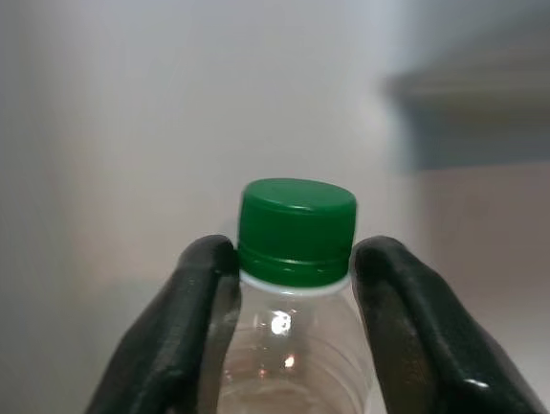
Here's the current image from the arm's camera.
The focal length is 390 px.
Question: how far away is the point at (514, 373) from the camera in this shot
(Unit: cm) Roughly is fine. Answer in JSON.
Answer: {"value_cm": 6}

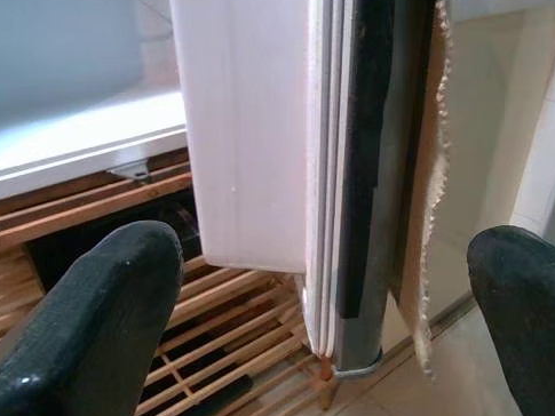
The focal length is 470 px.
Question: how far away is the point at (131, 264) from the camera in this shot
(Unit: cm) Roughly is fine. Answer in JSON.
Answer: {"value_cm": 8}

